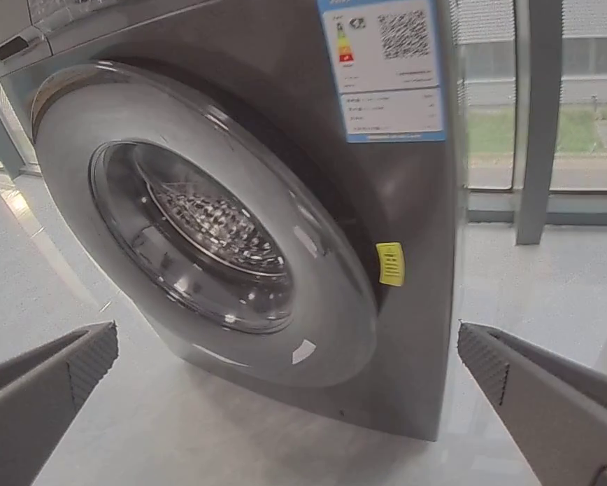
The z-distance from the camera to the surface at (587, 223) is 32.4 in.
From the viewpoint of this photo, the surface at (86, 145) is 13.9 in away.
The z-distance from the camera to the surface at (447, 428) is 24.5 in.
Of the surface at (225, 393) and the surface at (419, 403), the one farther from the camera is the surface at (225, 393).
